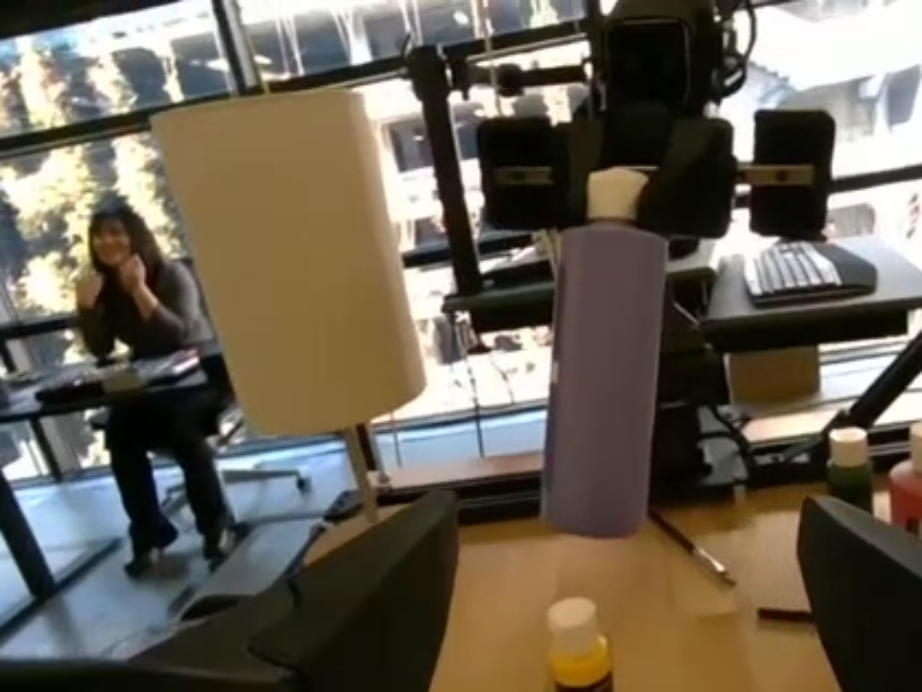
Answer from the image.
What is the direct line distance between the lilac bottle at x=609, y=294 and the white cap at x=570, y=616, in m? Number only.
0.185
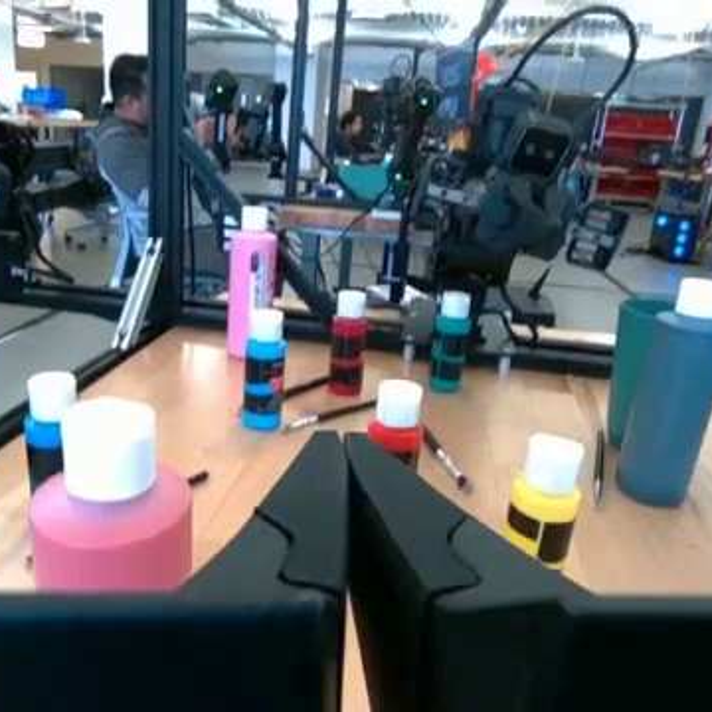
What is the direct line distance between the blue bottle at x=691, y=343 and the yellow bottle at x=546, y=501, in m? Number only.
0.188
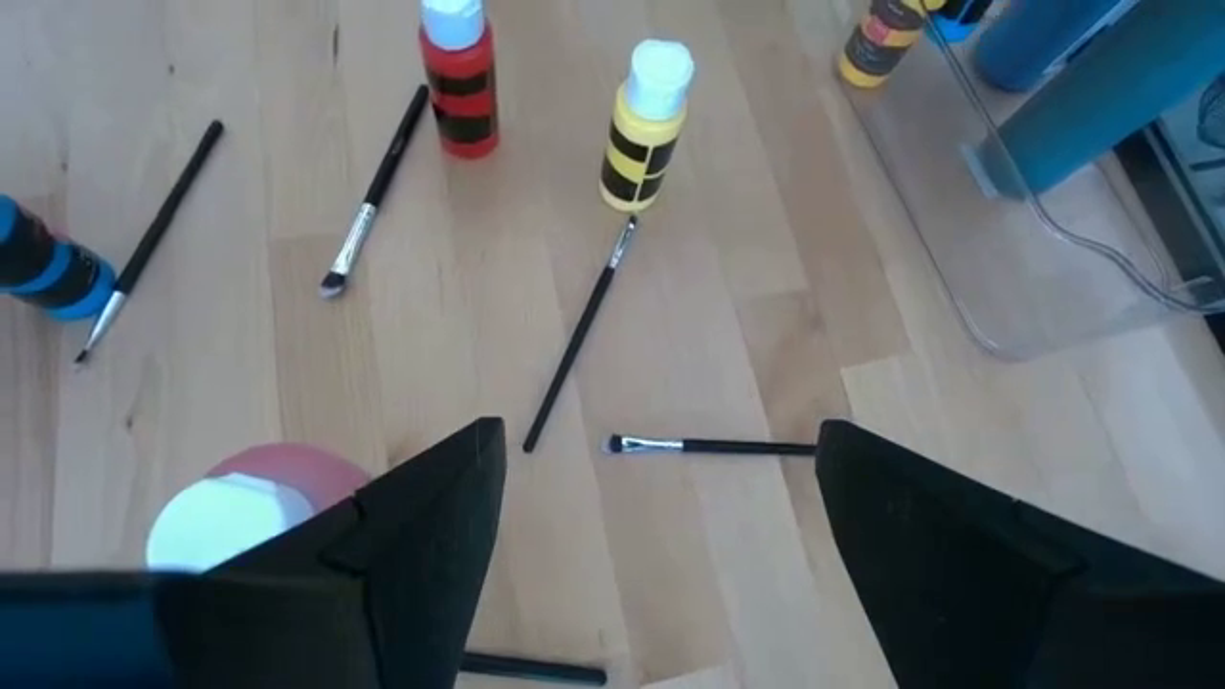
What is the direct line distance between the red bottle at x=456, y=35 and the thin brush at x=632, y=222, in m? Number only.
0.129
